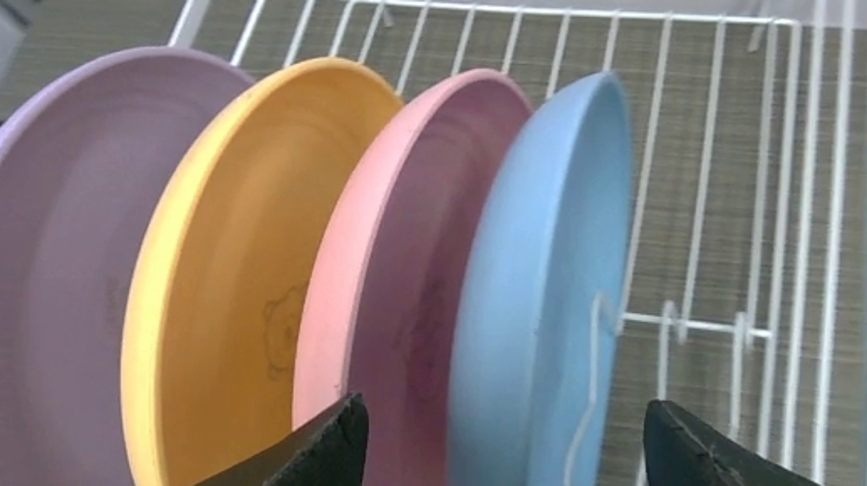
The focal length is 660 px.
Direction to move the gripper sideways, away from the lilac plate @ (83,160): right.
Relative to the gripper's fingertips, the closer of the light blue plate @ (552,232) and the yellow plate @ (176,339) is the light blue plate.
To avoid the pink plate @ (378,222), the gripper should sidestep right.
the depth move for the light blue plate @ (552,232) to reach the lilac plate @ (83,160), relative to the camera, is farther
The vertical direction in the picture that takes the yellow plate @ (176,339) to the pink plate @ (378,222) is up.
In image terms, the vertical direction the lilac plate @ (83,160) must move to reach the yellow plate @ (176,339) is down.
